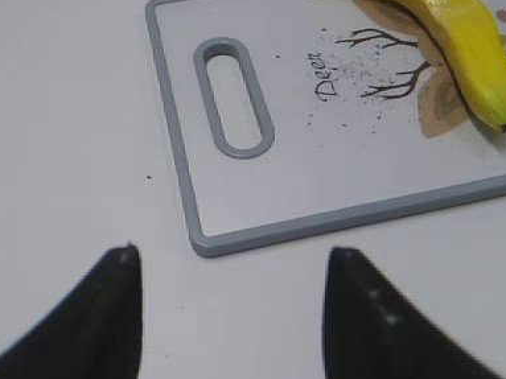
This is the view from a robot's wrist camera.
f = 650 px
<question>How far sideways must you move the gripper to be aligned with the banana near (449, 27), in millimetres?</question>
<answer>right by 149 mm</answer>
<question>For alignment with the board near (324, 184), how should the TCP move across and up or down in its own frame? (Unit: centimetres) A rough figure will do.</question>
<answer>right by 6 cm, down by 10 cm</answer>
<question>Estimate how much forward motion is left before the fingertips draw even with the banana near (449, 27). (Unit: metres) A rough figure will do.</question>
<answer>0.33 m</answer>
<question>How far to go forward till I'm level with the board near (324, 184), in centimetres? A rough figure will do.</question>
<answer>26 cm</answer>
